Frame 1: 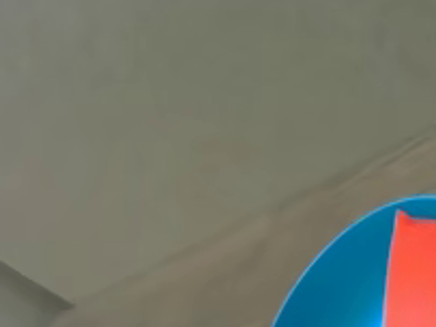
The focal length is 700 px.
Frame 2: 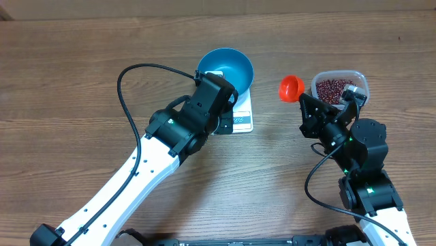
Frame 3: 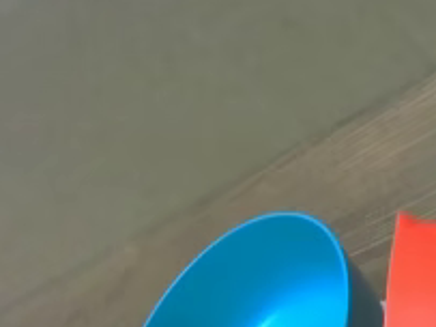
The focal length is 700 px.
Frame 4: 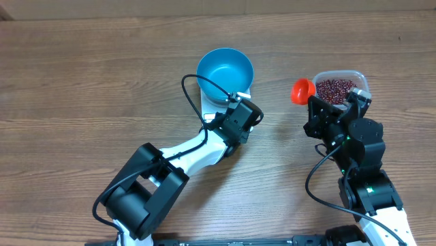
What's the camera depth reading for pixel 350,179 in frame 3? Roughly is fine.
551 millimeters.
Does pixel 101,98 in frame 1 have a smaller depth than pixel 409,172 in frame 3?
Nope.
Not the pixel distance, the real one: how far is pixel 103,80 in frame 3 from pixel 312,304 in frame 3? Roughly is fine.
295 millimeters.
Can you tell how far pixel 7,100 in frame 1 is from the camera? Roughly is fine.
774 millimeters.
